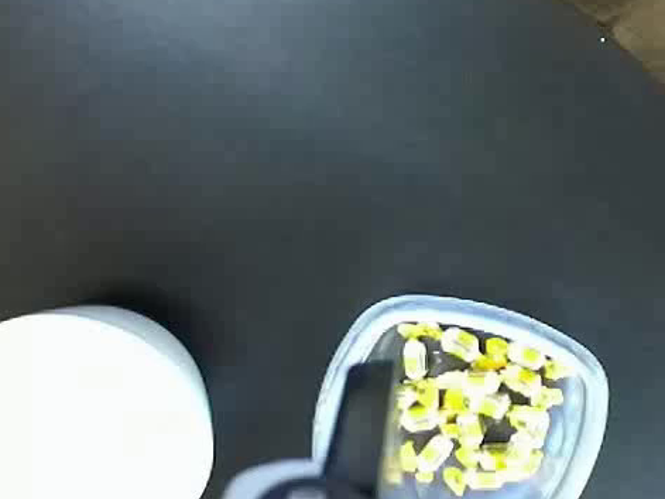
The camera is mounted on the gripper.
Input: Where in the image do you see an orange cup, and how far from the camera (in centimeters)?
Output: This photo doesn't show any orange cup.
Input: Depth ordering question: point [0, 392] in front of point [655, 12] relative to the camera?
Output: yep
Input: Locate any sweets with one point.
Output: [480, 410]
